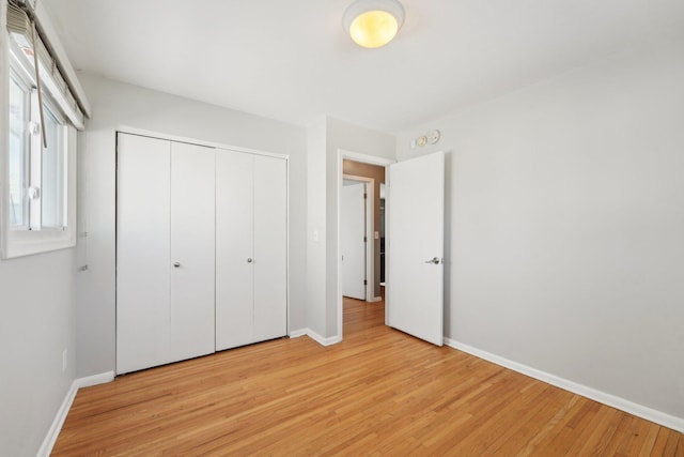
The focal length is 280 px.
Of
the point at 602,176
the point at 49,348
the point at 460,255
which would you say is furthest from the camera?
the point at 460,255

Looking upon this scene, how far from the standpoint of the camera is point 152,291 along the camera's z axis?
2.48 metres

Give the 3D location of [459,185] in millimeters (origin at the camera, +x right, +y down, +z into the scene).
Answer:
(1226, -448, 2975)

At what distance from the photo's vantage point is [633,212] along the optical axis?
1917 millimetres

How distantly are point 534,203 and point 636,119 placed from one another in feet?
2.62

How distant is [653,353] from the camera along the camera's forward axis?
1837 mm

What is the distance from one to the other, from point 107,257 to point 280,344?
177 cm

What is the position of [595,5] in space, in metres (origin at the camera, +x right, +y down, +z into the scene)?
(1.39, -1.22, 1.56)

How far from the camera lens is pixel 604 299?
2.03m

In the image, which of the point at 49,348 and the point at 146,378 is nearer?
the point at 49,348

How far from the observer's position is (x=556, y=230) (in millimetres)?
2266

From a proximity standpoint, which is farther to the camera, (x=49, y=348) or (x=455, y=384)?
(x=455, y=384)

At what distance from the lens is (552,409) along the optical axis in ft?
6.43

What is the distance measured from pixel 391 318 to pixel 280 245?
5.43ft

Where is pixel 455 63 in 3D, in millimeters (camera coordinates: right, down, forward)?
(841, -1216, 2098)

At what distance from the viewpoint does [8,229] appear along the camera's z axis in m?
1.15

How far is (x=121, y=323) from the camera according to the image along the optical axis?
7.71 ft

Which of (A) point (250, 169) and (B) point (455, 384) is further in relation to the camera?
(A) point (250, 169)

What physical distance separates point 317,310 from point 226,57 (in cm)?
249

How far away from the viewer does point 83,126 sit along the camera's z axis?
2.19 metres

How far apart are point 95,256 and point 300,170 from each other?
2027 mm

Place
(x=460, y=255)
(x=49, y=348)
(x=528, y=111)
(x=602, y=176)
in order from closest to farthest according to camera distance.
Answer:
(x=49, y=348) < (x=602, y=176) < (x=528, y=111) < (x=460, y=255)

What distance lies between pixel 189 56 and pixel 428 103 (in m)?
2.06
